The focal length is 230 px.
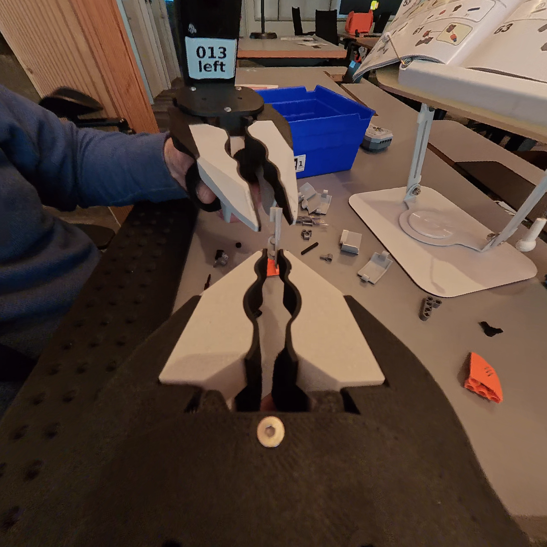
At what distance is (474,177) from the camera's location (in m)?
0.450

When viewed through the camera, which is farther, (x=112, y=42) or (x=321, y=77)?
(x=321, y=77)

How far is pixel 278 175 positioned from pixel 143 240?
0.723 ft

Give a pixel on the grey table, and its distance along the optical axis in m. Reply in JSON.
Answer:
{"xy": [393, 316], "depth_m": 0.247}

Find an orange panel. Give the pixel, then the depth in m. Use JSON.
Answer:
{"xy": [482, 379], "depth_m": 0.192}

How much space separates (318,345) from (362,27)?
21.397 feet

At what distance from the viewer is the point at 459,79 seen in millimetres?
208

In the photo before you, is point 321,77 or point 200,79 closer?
point 200,79

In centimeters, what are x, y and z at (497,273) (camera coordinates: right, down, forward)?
(27.6, 0.1, 28.2)

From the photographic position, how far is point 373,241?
326 millimetres

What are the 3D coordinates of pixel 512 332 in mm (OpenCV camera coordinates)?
(245, 61, 235)

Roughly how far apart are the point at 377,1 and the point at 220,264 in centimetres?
684.9

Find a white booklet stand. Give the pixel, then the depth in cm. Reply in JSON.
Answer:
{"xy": [444, 245], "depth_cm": 31.1}

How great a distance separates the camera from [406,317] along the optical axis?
0.808 feet

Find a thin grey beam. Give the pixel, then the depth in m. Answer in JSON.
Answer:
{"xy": [277, 229], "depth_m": 0.135}

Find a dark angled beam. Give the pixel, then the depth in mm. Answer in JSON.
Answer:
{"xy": [429, 308], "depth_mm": 245}

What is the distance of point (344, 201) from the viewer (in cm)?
39.3

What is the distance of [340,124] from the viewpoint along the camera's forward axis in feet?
1.248

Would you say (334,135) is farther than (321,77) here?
No

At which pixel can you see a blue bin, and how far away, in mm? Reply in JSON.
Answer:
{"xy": [319, 127], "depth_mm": 373}

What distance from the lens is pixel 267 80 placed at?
1173mm

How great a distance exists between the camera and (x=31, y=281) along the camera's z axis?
22.1 centimetres

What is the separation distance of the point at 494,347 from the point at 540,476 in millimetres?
99
